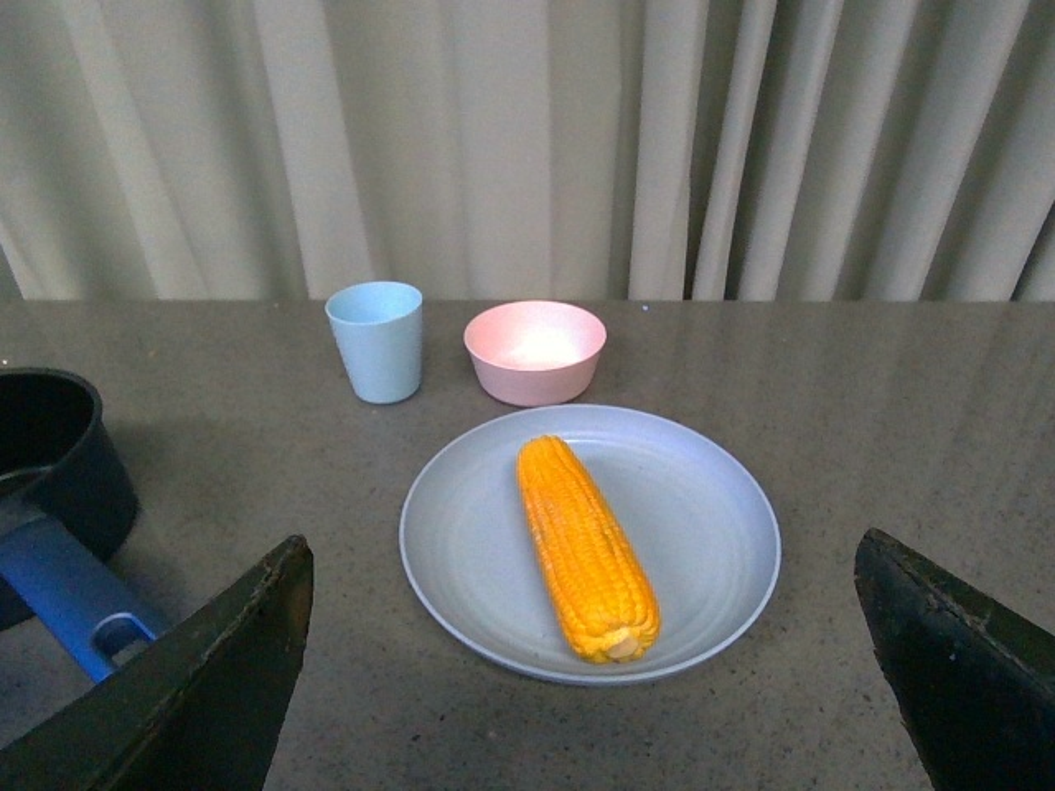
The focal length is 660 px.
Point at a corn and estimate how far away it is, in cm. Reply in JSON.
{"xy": [605, 605], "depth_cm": 32.8}
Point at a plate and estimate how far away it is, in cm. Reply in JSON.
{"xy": [694, 511], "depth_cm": 43.2}
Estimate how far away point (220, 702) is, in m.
0.074
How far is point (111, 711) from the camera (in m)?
0.064
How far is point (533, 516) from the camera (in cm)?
39.6
